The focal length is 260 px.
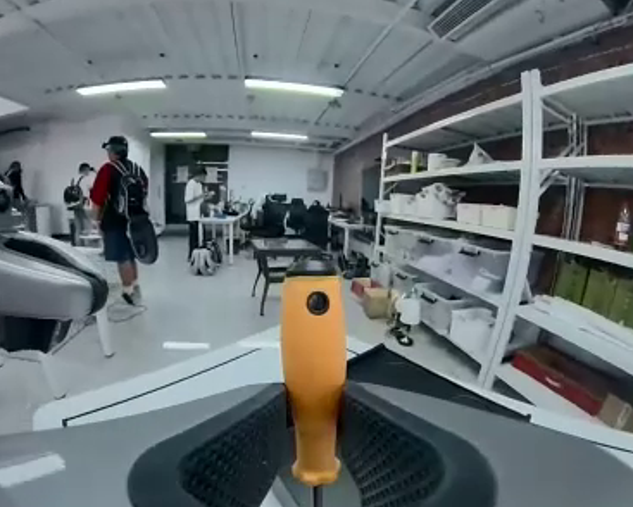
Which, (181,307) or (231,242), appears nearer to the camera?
(181,307)

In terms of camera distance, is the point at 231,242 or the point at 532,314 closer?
the point at 532,314

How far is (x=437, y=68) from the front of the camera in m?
2.750

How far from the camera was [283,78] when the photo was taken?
11.265ft

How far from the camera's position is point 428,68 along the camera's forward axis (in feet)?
9.160

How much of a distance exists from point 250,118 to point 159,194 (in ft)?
9.327

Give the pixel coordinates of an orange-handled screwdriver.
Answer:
[313,344]

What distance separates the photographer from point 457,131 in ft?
7.040

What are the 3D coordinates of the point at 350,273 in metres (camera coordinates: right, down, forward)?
(0.523, 0.303, 3.915)

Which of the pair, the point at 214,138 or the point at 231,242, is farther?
the point at 214,138

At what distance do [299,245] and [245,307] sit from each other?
33.80 inches

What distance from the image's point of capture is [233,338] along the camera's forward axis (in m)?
2.017

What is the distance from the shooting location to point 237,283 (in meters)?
3.270

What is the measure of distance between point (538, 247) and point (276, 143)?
5.058 m

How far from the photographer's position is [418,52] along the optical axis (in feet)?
8.091

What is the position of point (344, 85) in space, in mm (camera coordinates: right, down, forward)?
(433, -2586, 3586)

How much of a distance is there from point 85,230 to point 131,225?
2805mm

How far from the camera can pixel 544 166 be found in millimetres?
1168
